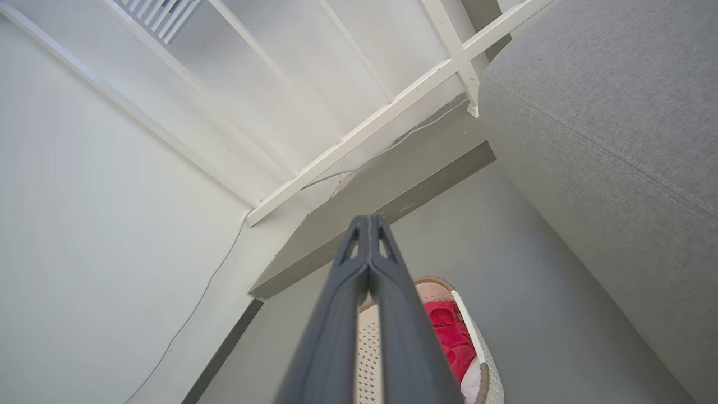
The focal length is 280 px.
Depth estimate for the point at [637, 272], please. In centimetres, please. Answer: Estimated at 21.6 cm.
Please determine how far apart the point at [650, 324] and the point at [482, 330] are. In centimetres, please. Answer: About 27.8 cm.
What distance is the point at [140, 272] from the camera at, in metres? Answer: Somewhere near 0.805 m.
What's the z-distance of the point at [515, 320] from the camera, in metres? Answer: I'd estimate 0.464 m.
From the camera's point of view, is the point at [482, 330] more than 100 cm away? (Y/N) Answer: N
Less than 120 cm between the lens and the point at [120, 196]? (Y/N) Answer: Y
